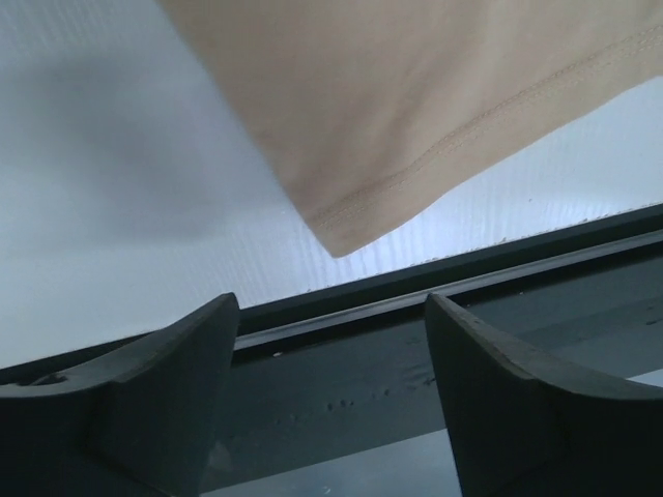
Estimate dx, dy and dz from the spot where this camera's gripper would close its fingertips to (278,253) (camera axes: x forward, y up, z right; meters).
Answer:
(0.030, 0.017, -0.022)

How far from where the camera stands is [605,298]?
0.797 feet

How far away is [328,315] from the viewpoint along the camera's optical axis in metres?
0.212

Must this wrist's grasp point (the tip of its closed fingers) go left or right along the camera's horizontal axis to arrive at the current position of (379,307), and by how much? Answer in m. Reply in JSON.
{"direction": "right", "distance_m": 0.027}

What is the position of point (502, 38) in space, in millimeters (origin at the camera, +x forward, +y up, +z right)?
(138, 73, 58)

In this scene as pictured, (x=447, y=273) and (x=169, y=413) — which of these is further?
(x=447, y=273)

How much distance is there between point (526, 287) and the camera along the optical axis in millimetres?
226

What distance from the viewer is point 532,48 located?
0.142m

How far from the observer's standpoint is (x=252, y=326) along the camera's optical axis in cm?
20.8

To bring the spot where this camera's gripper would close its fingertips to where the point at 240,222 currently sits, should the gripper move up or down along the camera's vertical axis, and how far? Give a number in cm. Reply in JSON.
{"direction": "up", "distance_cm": 3.0}

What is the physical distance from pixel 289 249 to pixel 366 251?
3.5 centimetres

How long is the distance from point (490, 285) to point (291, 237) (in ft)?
0.382

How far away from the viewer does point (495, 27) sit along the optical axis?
13.6 centimetres

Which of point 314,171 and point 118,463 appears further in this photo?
point 314,171

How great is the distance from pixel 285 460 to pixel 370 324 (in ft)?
0.475

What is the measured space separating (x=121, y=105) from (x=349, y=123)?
0.076 meters

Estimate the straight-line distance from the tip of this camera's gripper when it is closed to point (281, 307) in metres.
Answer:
0.058

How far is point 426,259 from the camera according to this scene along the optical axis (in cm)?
19.9

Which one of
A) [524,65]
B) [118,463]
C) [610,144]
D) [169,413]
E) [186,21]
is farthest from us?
[610,144]

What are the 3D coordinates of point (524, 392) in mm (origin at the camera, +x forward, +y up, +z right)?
(73, -25, 34)

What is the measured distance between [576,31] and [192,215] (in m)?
0.155

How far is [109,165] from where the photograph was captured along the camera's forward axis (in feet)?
0.466

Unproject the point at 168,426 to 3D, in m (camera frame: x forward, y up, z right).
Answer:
(0.091, -0.039, -0.037)

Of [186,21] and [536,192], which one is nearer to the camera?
[186,21]

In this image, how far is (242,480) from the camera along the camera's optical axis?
0.998 feet

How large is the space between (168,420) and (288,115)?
0.102m

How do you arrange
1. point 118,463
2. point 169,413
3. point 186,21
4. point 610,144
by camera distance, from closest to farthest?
point 118,463
point 169,413
point 186,21
point 610,144
